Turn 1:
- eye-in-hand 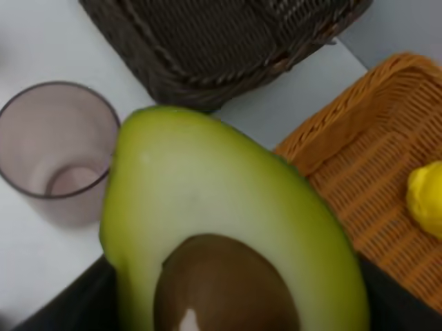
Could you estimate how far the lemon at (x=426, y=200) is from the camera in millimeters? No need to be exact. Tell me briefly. Maybe 319 millimeters.
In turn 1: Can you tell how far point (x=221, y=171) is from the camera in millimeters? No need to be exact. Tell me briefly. Looks like 89 millimeters.
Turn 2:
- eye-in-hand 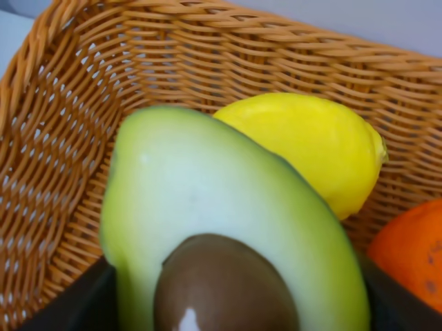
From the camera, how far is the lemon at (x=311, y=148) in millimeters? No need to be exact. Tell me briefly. Looks like 159 millimeters.
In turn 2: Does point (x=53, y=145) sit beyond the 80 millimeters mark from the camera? yes
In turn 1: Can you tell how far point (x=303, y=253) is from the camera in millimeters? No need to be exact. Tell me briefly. Looks like 86 millimeters.
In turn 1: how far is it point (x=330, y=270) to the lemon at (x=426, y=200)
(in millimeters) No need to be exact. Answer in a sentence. They're about 268 millimeters apart.
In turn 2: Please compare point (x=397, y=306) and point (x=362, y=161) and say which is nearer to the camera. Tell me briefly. Going with point (x=397, y=306).
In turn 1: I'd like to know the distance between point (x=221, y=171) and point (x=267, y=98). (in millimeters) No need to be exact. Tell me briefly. Roughly 300 millimeters in a straight line.
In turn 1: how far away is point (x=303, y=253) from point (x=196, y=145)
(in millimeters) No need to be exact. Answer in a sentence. I'd say 32 millimeters.
